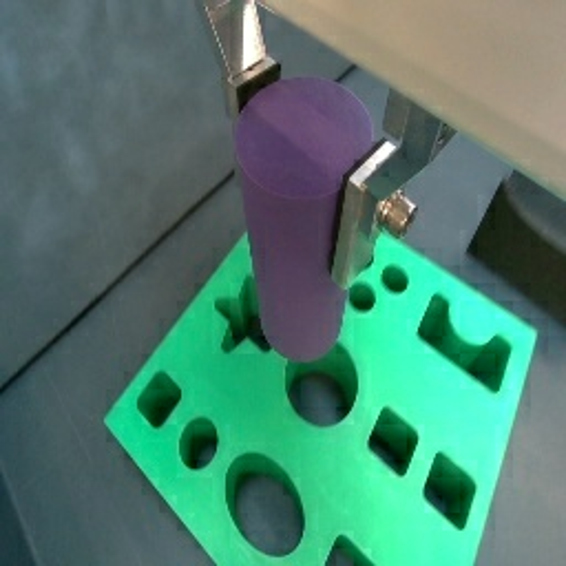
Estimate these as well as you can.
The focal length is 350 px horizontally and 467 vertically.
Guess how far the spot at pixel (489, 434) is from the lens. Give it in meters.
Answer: about 0.229 meters
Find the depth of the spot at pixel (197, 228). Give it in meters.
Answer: about 0.382 meters
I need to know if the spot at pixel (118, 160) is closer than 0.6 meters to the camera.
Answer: yes
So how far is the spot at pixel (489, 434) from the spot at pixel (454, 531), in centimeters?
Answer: about 5.6 centimeters
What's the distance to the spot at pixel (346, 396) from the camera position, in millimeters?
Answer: about 287 millimeters
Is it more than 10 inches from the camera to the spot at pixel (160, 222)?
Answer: yes
